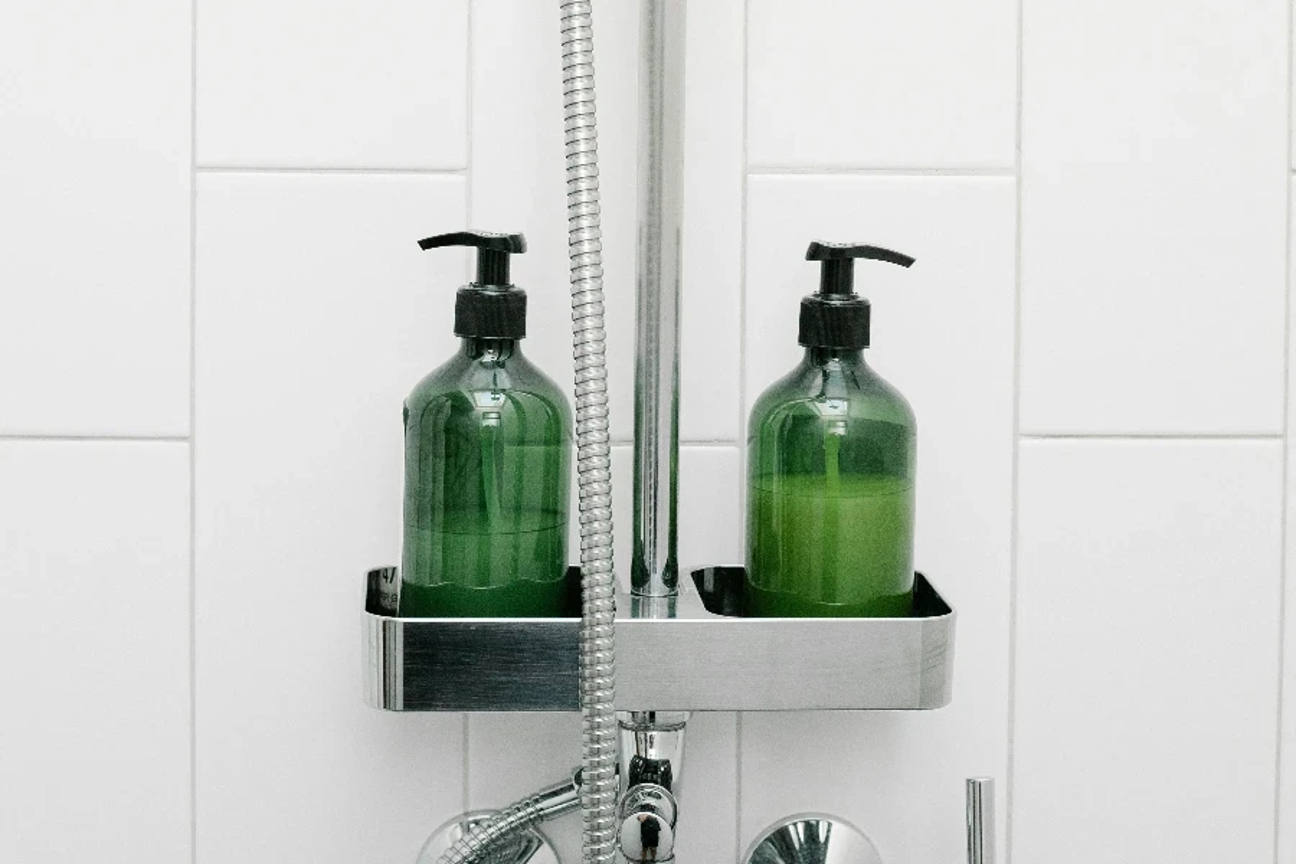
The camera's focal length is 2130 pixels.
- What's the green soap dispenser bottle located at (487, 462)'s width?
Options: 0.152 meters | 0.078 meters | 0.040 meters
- 0.078 meters
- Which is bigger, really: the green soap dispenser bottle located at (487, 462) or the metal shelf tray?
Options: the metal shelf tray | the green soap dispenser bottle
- the metal shelf tray
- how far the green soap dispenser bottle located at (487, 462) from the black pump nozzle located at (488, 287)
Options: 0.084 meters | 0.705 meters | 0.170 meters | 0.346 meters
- 0.084 meters
